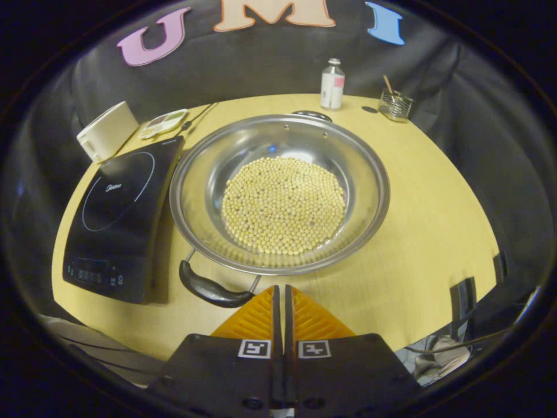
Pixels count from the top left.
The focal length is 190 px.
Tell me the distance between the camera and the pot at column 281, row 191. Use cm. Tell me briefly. I'd estimate 29.1 centimeters.
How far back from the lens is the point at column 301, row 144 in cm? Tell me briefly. About 31.0 centimeters from the camera.
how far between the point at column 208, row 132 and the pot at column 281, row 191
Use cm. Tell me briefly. That's roughly 30.1 centimeters.
